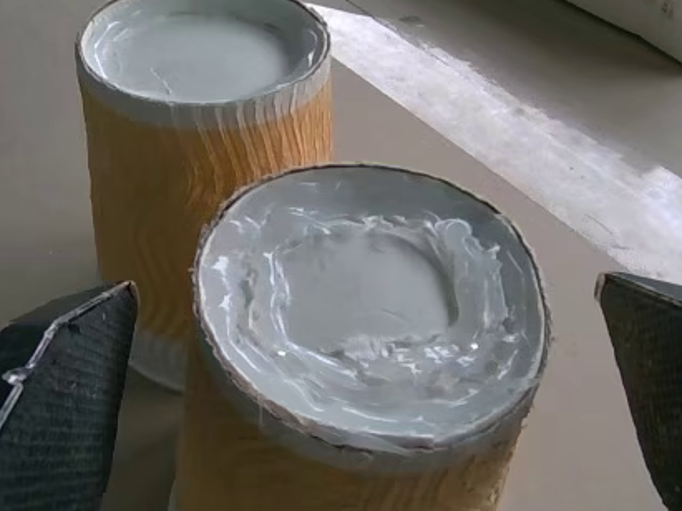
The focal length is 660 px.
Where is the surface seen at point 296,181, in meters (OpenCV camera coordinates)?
(-0.008, -0.013, 0.111)

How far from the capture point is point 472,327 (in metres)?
0.10

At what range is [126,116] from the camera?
0.413ft

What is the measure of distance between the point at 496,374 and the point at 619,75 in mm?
243

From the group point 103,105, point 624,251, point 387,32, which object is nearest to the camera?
point 103,105

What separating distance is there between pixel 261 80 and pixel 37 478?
0.09 metres

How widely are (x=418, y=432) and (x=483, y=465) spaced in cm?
1.4

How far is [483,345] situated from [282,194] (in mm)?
40

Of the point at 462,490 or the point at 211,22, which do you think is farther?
the point at 211,22

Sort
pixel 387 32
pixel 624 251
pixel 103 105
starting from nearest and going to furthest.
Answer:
pixel 103 105, pixel 624 251, pixel 387 32

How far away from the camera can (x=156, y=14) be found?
144 mm

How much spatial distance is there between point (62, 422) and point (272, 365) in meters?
0.03

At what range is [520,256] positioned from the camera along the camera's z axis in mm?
104

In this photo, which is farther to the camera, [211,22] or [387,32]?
[387,32]

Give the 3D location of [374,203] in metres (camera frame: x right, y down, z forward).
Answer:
(0.005, -0.009, 0.110)

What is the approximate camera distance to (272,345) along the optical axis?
0.09 meters

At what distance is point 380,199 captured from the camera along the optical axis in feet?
0.36

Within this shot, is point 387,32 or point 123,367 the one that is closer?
point 123,367

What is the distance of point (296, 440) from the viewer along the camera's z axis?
0.271 feet

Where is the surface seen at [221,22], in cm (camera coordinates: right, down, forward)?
(-2.7, -5.3, 14.4)

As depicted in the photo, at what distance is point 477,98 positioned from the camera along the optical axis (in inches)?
10.55

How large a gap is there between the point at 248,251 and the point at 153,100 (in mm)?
42

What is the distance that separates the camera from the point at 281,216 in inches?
4.17
